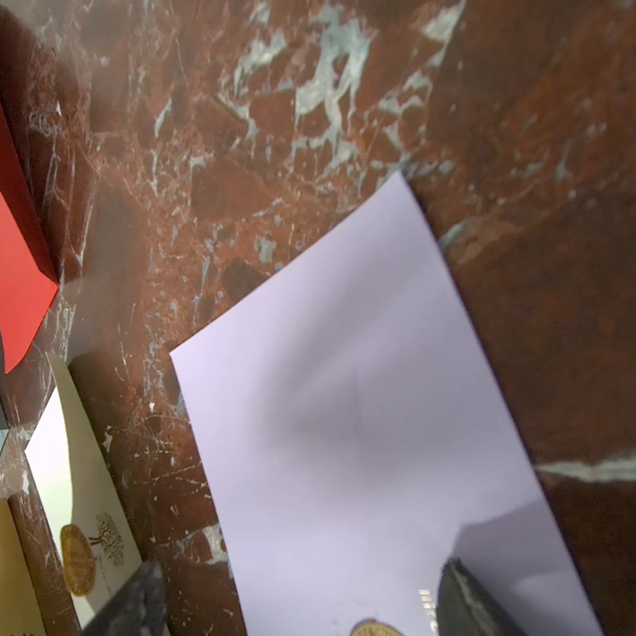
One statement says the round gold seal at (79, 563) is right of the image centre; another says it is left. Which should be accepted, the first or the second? the second
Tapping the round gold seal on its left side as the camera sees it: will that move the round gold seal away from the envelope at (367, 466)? no
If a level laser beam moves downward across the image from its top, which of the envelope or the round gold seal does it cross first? the envelope
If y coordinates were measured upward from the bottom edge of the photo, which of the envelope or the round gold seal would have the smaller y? the round gold seal
